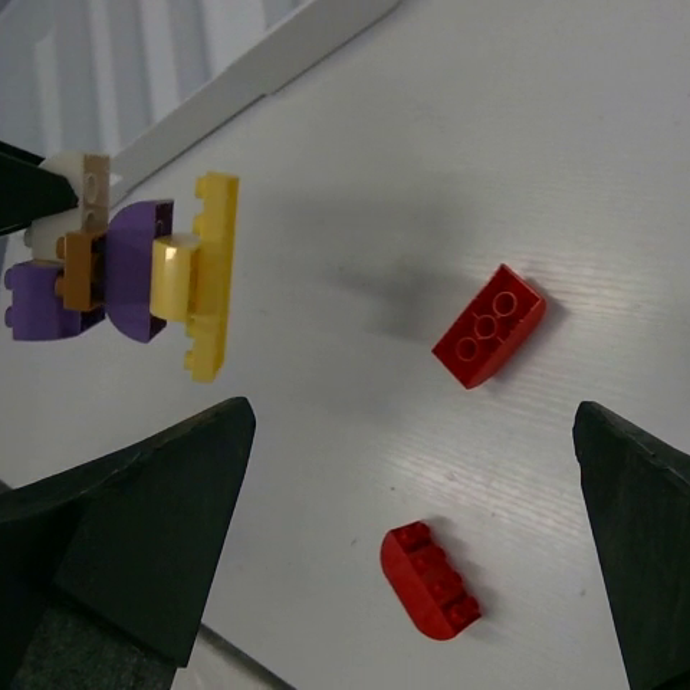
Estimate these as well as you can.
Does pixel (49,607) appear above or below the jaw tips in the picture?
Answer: In the picture, pixel (49,607) is below the jaw tips.
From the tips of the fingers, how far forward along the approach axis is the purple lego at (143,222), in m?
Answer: Roughly 0.111 m ahead of the tips.
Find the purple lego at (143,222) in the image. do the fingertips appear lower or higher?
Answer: The fingertips are lower in the image.
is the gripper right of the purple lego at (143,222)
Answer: Yes.
